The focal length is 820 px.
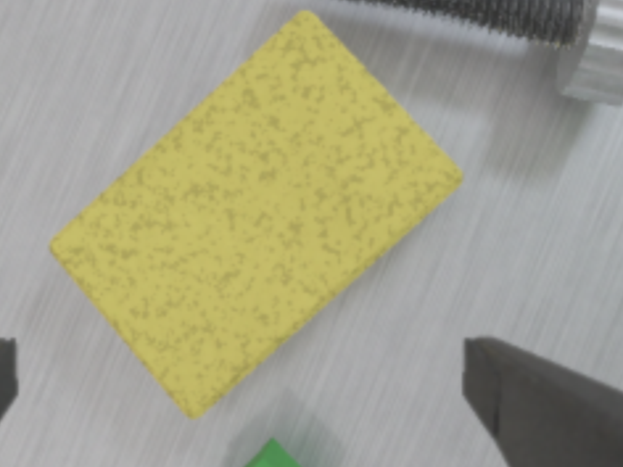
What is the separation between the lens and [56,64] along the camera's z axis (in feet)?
0.801

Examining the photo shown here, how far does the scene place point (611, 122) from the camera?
0.234 meters

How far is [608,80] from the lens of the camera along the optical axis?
0.206 m

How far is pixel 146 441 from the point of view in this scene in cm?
24.1

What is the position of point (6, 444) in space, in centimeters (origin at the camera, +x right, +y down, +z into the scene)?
(-9.2, 6.3, 24.4)

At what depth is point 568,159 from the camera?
23.4 cm

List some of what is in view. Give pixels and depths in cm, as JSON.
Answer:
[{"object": "bolt", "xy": [584, 22], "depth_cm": 20.9}, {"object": "sponge", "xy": [254, 212], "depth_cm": 21.2}]

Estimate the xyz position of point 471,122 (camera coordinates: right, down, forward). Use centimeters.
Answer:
(4.5, -3.2, 23.6)

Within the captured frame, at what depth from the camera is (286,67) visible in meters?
0.212

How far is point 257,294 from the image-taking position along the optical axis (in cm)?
21.2

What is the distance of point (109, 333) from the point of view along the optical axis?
0.242 m
